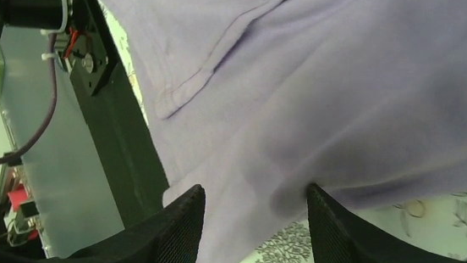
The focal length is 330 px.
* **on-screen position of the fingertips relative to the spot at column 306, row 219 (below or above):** above
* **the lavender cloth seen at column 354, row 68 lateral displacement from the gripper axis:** 3.9 centimeters to the right
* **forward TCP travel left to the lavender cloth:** 2.6 centimeters
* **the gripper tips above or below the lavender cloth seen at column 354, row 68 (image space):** below
